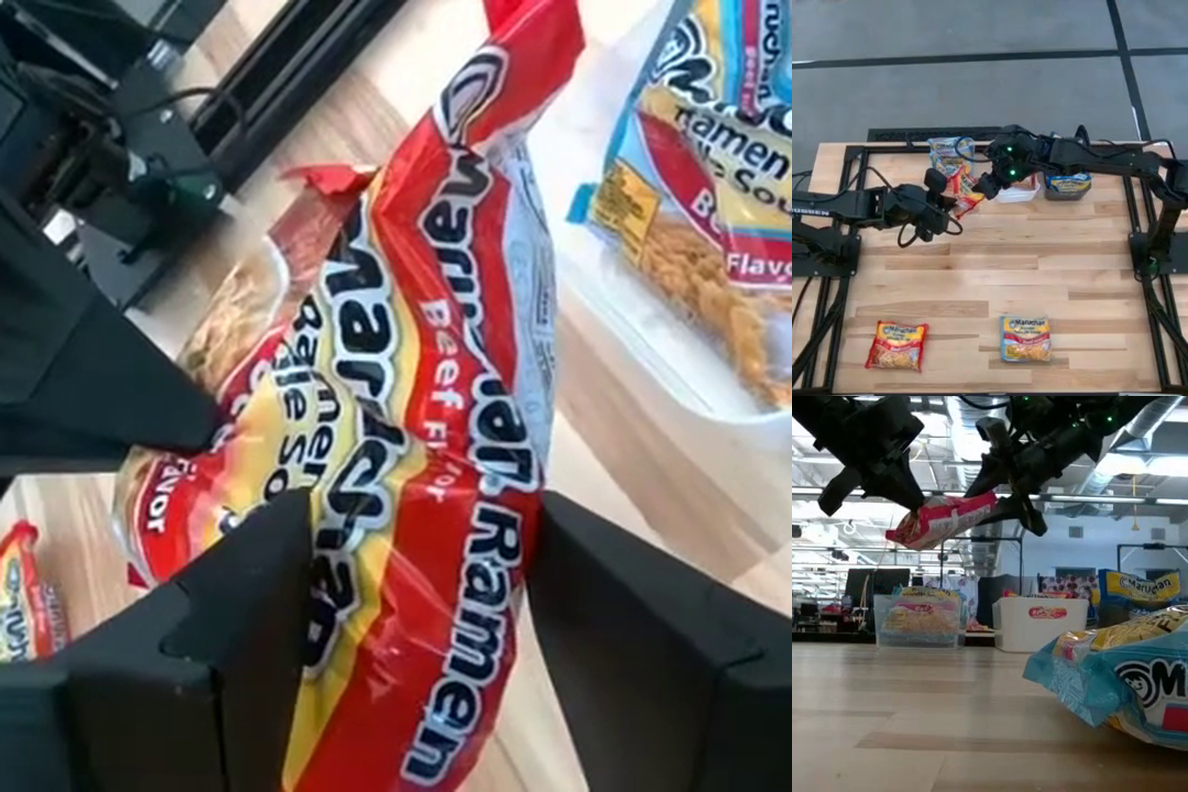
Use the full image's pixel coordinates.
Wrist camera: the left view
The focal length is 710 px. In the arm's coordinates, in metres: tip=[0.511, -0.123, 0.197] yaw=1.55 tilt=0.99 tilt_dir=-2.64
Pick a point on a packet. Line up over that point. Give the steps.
Packet: pixel (409, 506)
Where the gripper would land: (418, 518)
Offset right in the image ≈ 0.007 m
Offset up in the image ≈ -0.003 m
Image right, in the arm's axes = (cos(yaw), sin(yaw)) = (cos(1.55), sin(1.55)) = (0.021, 1.000)
Image up, in the arm's axes = (-sin(yaw), cos(yaw)) = (-1.000, 0.021)
Move = offset right · image right + offset up · image up = 0.007 · (0.021, 1.000) + (-0.003) · (-1.000, 0.021) = (0.003, 0.007) m
New position = tip + move = (0.511, -0.123) + (0.003, 0.007) = (0.514, -0.116) m
Distance to move = √(0.003² + 0.007²) = 0.008 m
Lined up before the move (within 0.02 m)? 0.008 < 0.02, so yes
